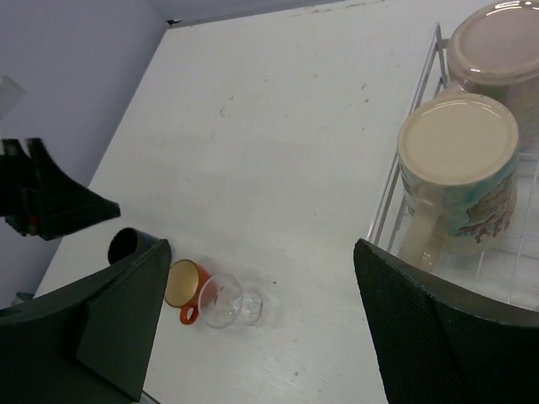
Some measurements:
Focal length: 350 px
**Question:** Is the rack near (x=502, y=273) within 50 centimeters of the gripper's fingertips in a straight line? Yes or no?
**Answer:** Yes.

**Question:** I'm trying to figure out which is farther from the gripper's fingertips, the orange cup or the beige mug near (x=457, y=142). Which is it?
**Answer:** orange cup

